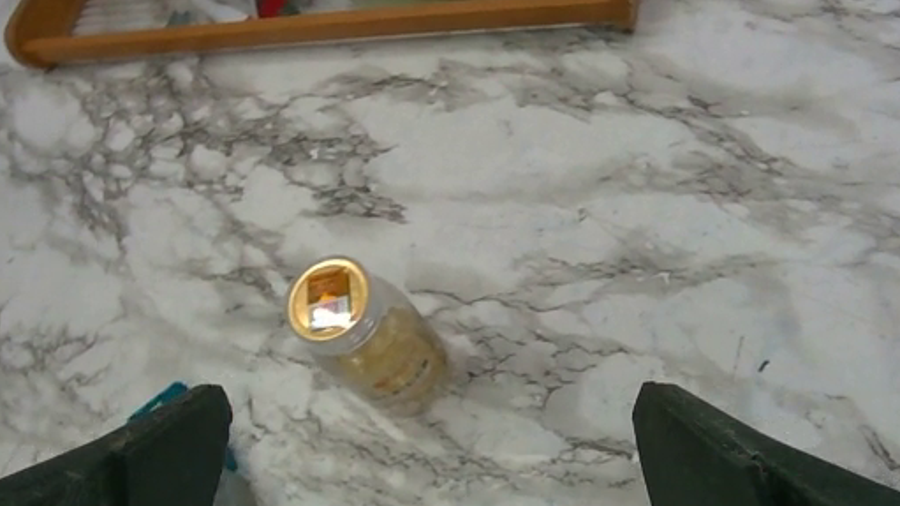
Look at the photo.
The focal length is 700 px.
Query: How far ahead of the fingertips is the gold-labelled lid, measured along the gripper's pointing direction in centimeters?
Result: 10
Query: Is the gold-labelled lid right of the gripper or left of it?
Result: left
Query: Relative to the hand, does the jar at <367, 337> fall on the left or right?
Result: left
